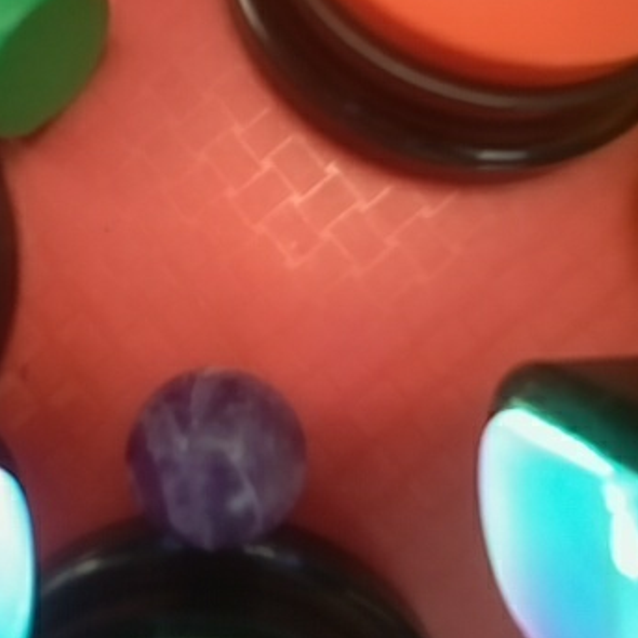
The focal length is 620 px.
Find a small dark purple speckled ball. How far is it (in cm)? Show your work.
Position in the image: (216, 445)
Endpoints: (141, 410), (293, 504)
Apparent span = √((293 - 141)² + (504 - 410)²) = 179 px
True span ≈ 2.5 cm
Depth = focal length × true span / apparent span = 620 × 2.5 / 179 = 8.7 cm
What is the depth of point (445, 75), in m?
0.085
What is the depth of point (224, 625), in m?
0.078
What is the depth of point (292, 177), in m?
0.109
